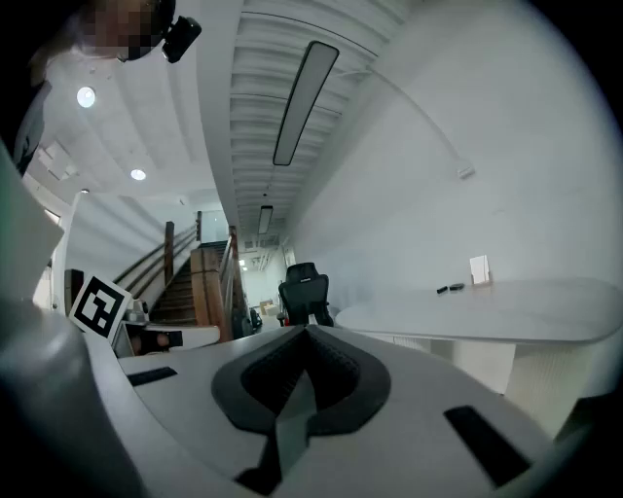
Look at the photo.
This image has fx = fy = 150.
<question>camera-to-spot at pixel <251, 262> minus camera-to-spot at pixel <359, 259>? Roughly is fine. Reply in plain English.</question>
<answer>Along the optical axis, the spot at pixel <251, 262> is offset behind the spot at pixel <359, 259> by 338 cm.</answer>
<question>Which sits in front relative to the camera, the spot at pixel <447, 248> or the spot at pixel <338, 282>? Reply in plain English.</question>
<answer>Out of the spot at pixel <447, 248> and the spot at pixel <338, 282>, closest to the camera is the spot at pixel <447, 248>.</answer>
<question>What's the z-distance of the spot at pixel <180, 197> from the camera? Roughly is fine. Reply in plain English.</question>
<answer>As far as I can tell, the spot at pixel <180, 197> is 398 cm from the camera.</answer>
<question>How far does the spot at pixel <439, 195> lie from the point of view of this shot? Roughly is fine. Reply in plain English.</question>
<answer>The z-distance from the camera to the spot at pixel <439, 195> is 63 cm.</answer>
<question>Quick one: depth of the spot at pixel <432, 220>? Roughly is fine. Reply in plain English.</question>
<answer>The camera is separated from the spot at pixel <432, 220> by 69 cm.</answer>
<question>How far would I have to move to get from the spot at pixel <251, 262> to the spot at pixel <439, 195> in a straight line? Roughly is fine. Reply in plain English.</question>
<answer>Straight-line distance, the spot at pixel <251, 262> to the spot at pixel <439, 195>: 490 cm.</answer>
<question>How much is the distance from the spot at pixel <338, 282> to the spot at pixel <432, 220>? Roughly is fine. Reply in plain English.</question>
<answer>Taking depth into account, the spot at pixel <338, 282> and the spot at pixel <432, 220> are 120 cm apart.</answer>
